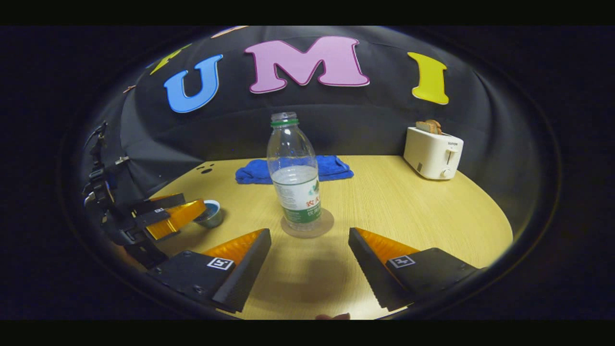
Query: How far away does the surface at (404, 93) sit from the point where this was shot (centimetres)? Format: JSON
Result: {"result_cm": 43.4}
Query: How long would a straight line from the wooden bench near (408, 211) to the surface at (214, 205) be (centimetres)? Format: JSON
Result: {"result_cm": 41.8}
